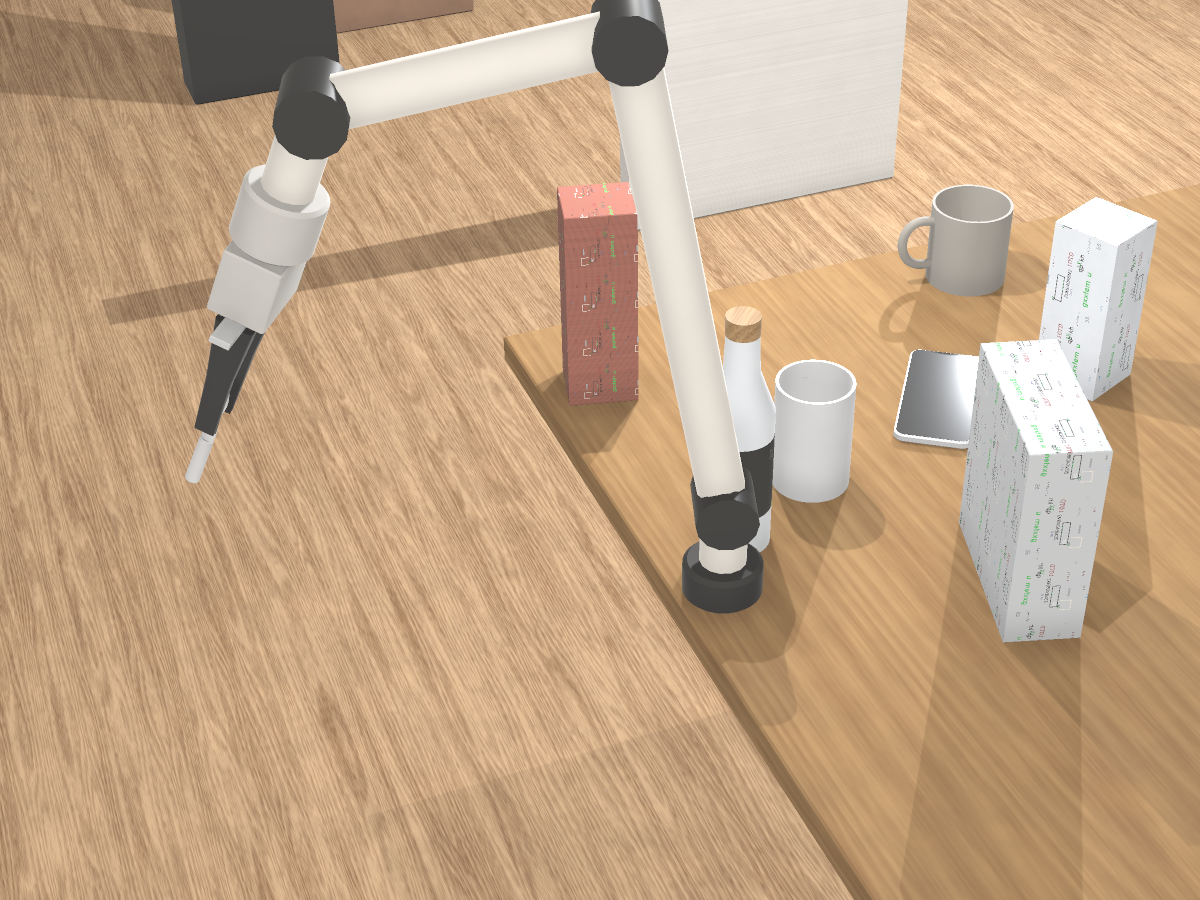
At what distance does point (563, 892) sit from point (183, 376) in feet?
4.146

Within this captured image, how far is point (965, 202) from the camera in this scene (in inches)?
80.19

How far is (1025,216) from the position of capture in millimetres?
3469

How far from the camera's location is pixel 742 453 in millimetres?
1595

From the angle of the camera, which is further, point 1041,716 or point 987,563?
point 987,563

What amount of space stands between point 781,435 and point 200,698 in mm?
1079

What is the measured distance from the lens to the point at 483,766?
2.358 metres

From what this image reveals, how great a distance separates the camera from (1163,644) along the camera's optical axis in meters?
1.562

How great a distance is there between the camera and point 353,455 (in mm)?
2898

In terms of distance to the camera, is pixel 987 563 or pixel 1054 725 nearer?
pixel 1054 725

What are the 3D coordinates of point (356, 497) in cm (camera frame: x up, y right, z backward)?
(-7.1, -36.1, -281.1)

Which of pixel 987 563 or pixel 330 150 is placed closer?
pixel 330 150

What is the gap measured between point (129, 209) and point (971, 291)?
2.017 m

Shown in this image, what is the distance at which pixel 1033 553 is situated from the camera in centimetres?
151.2

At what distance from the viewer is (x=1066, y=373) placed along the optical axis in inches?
60.82

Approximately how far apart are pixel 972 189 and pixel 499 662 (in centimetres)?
91.3

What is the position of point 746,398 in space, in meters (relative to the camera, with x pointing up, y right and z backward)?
(0.043, 0.122, -1.574)
